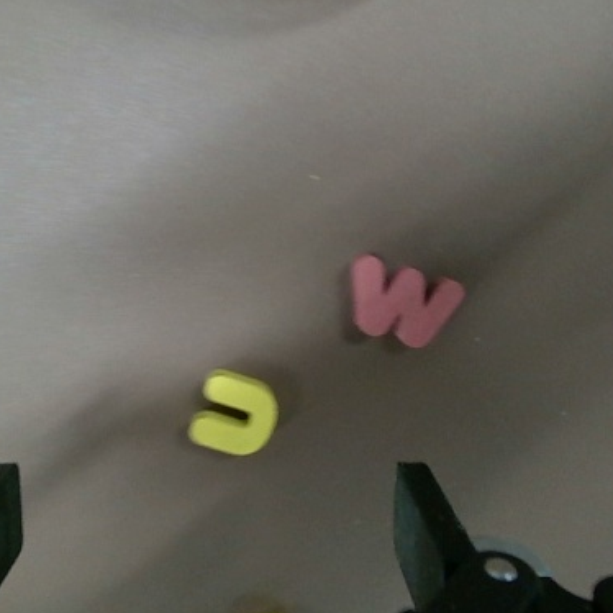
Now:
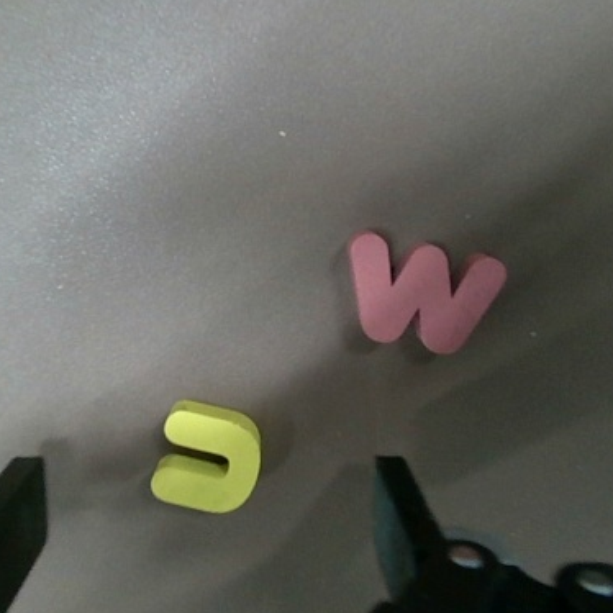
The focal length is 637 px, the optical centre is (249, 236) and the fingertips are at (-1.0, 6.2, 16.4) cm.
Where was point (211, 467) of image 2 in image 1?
[235, 420]
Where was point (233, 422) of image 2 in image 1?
[257, 387]
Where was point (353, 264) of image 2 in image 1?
[355, 277]
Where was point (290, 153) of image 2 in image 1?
[304, 190]
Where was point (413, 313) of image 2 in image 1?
[396, 317]
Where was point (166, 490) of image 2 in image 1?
[201, 436]
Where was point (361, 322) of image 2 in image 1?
[358, 320]
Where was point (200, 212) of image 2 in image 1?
[219, 229]
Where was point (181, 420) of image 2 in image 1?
[216, 383]
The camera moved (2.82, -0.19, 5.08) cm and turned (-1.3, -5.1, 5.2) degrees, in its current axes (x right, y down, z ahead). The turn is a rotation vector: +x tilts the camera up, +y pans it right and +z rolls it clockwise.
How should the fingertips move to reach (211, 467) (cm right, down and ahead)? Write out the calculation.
Match in image 1: (235, 420)
Lens distortion: small
Corrected for the turn = (235, 420) rotated by (1.3, 5.1, -5.2) degrees = (308, 403)
Disparity in x = 308 - 211 = 97 px
Pixels from centre = 308 - 249 = 59 px
Depth = (focal length * move right - pixels from centre * move ahead) / disparity = (637 * 2.82 - 59 * 5.08) / 97 = (1796.34 - 299.72) / 97 = 1496.62 / 97 = 15.4 cm
Right of the camera = (x - centre x) * depth / focal length = (211 - 249) * 15.4 / 637 = -0.9 cm
Down from the camera = (y - centre y) * depth / focal length = (467 - 236) * 15.4 / 637 = 5.6 cm
Offset = (right, down, depth) - fingertips = (-0.9, 5.6, 15.4) - (-1.0, 6.2, 16.4) = (0.1, -0.6, -1.0) cm
Between the fingers? yes
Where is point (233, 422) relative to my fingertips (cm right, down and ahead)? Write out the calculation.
Match in image 1: (257, 387)
Lens distortion: small
Corrected for the turn = (257, 387) rotated by (1.3, 5.1, -5.2) degrees = (327, 369)
Disparity in x = 327 - 233 = 94 px
Pixels from centre = 327 - 249 = 78 px
Depth = (focal length * move right - pixels from centre * move ahead) / disparity = (637 * 2.82 - 78 * 5.08) / 94 = (1796.34 - 396.24) / 94 = 1400.1 / 94 = 14.9 cm
Right of the camera = (x - centre x) * depth / focal length = (233 - 249) * 14.9 / 637 = -0.4 cm
Down from the camera = (y - centre y) * depth / focal length = (422 - 236) * 14.9 / 637 = 4.4 cm
Offset = (right, down, depth) - fingertips = (-0.4, 4.4, 14.9) - (-1.0, 6.2, 16.4) = (0.6, -1.8, -1.5) cm
Between the fingers? no
